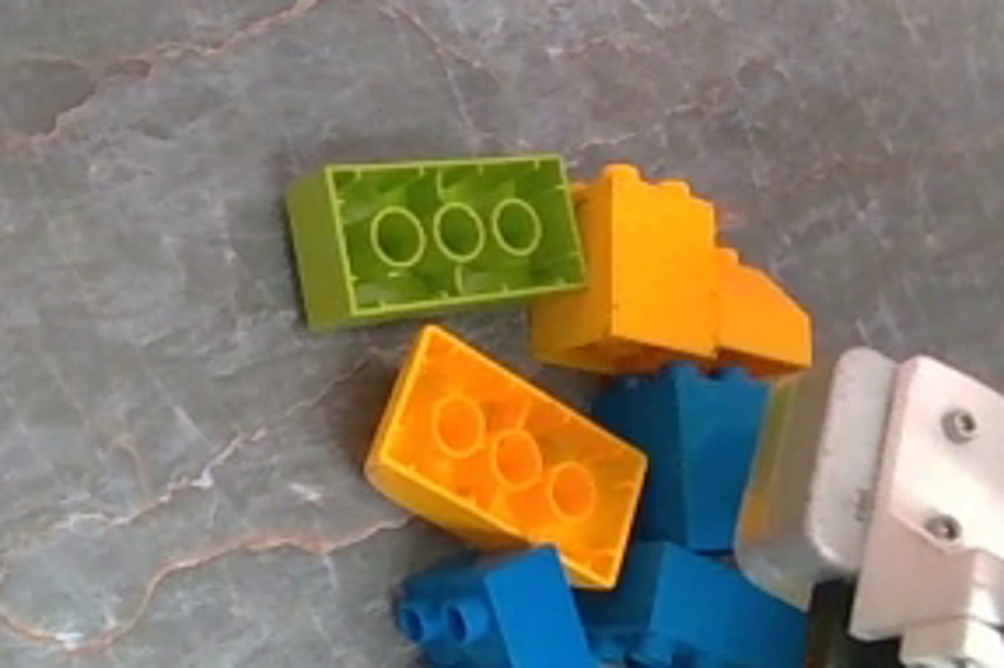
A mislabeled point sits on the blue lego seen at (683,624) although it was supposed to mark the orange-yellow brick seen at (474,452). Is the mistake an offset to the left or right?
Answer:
Right.
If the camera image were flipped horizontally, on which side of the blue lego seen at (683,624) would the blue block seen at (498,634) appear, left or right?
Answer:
Right.
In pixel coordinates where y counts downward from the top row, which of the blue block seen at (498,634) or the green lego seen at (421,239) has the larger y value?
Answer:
The blue block.
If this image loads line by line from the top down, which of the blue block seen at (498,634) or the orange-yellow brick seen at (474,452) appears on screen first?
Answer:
The orange-yellow brick.
